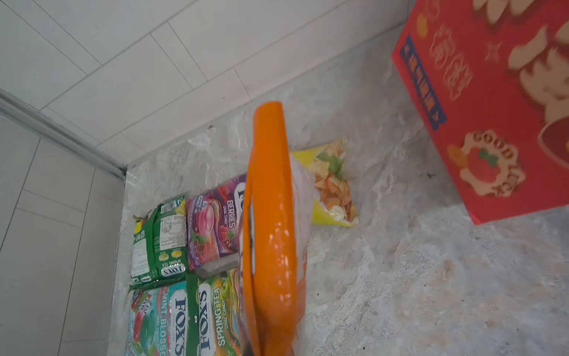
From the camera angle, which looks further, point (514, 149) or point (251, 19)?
point (251, 19)

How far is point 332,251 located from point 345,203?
0.223 ft

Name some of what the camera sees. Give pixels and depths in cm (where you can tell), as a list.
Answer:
- table (415, 308): 29.8 cm
- orange packet (271, 239)

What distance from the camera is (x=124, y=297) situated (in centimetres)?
44.1

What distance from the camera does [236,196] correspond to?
0.432 m

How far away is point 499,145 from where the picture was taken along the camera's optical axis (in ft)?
0.777

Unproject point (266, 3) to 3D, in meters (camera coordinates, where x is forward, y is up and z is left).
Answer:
(0.448, 0.281, 0.035)

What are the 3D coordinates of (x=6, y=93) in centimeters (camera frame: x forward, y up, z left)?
(42.9, 15.2, 53.0)

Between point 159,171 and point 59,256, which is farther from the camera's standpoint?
point 159,171

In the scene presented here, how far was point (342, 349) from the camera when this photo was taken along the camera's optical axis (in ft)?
0.978

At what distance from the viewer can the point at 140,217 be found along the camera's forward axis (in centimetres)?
52.3

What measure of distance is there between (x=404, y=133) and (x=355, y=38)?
0.800 ft

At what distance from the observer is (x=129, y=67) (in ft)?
1.523

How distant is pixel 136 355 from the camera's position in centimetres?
36.0

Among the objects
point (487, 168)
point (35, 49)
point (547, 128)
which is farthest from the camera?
point (35, 49)

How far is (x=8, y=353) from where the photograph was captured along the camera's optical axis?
0.317 meters

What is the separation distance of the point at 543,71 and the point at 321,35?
0.391 m

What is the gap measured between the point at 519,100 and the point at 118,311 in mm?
623
